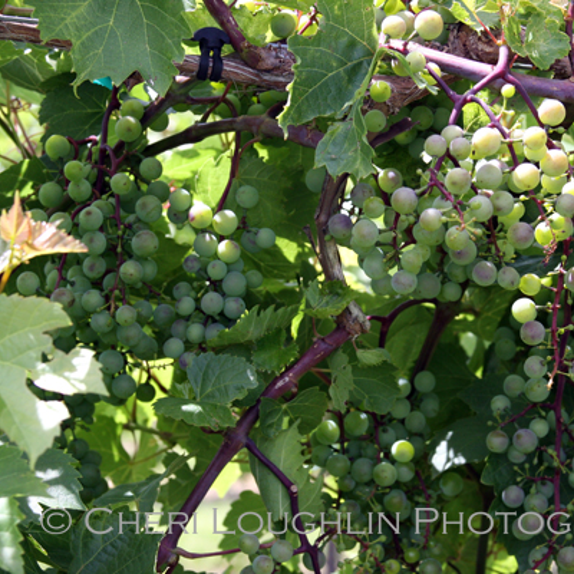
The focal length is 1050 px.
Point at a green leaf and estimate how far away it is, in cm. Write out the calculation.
Location: (12, 370)
Edges: (15, 296), (29, 461)
Size in the image = √((29 − 15)² + (461 − 296)²) = 166 px
Physical size ≈ 6.8 cm
Depth = focal length × physical size / size in the image = 1050 × 6.8 / 166 = 43.0 cm
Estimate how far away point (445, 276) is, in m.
0.61
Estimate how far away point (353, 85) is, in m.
0.53
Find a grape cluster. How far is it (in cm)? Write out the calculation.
Location: (131, 263)
Edges: (99, 492), (131, 99)
Size in the image = √((131 − 99)² + (492 − 99)²) = 394 px
Physical size ≈ 22.7 cm
Depth = focal length × physical size / size in the image = 1050 × 22.7 / 394 = 60.5 cm
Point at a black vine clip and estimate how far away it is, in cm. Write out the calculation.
Location: (210, 52)
Edges: (211, 27), (211, 81)
Size in the image = 81 − 27 = 54 px
Physical size ≈ 2.9 cm
Depth = focal length × physical size / size in the image = 1050 × 2.9 / 54 = 56.4 cm
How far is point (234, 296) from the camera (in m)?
0.61
